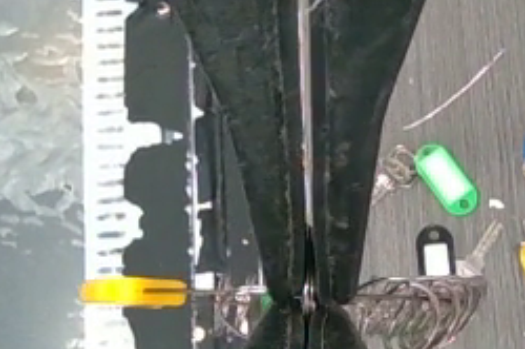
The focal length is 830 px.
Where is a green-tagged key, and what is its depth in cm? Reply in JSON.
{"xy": [435, 165], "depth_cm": 49.9}
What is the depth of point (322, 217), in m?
0.12
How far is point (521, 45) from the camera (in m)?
0.51
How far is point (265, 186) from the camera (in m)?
0.12
